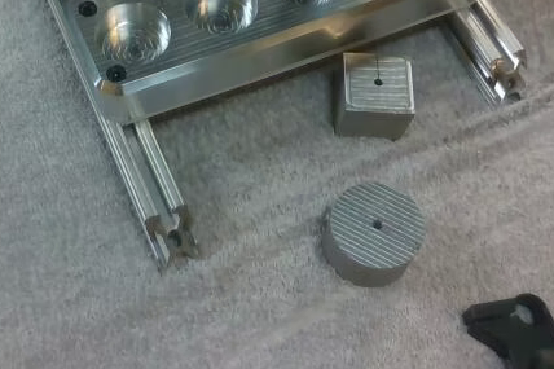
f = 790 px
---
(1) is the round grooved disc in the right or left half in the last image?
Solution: right
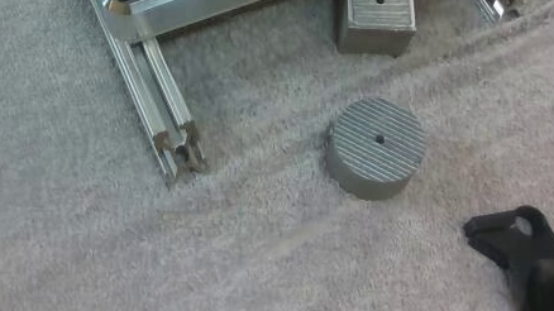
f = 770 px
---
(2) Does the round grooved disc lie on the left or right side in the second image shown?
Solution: right
